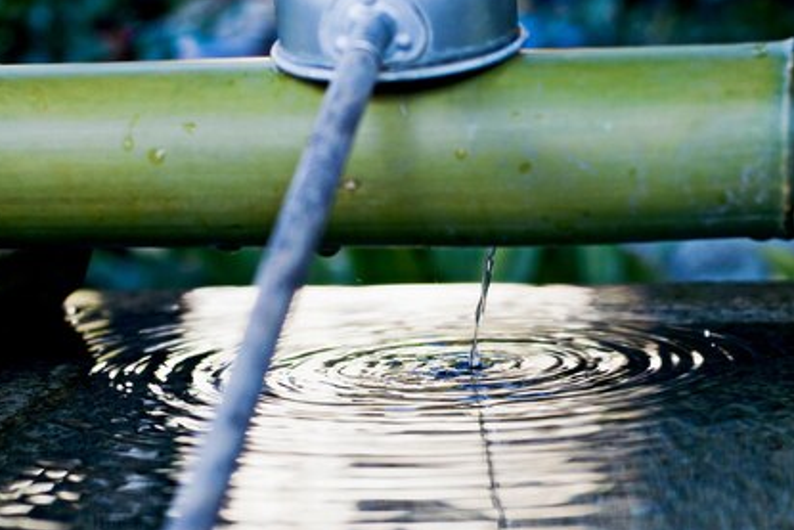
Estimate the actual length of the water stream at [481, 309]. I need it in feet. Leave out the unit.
0.2
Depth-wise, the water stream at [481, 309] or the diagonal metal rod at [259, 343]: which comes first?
diagonal metal rod
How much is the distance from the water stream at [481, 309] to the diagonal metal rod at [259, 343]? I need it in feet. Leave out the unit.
1.4
